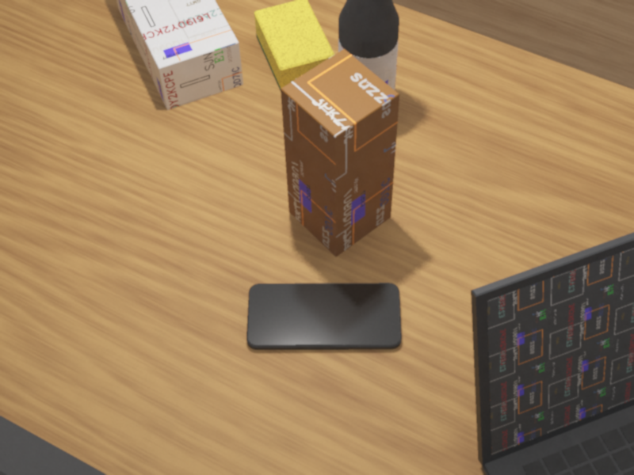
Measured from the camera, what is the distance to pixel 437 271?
1.007 meters

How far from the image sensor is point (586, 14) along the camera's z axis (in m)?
1.538

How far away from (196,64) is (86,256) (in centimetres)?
23.8

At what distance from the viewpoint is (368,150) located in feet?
3.017

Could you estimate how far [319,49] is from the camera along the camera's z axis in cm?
112.3

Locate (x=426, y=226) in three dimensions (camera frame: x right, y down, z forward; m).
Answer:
(0.111, -0.011, 1.037)

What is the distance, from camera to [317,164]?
926 mm

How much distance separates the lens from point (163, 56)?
42.76 inches

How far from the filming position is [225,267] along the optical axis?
1.014 m

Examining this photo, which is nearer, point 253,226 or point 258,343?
point 258,343

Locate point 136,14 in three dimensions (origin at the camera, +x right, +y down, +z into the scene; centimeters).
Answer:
(-19.7, -24.3, 112.3)

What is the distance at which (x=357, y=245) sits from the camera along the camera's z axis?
3.365 feet

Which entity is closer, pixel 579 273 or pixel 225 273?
pixel 579 273

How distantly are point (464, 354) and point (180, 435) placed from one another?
27.0cm

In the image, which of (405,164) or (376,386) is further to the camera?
(405,164)

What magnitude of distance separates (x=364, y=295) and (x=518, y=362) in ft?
0.675

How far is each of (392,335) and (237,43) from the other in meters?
0.364
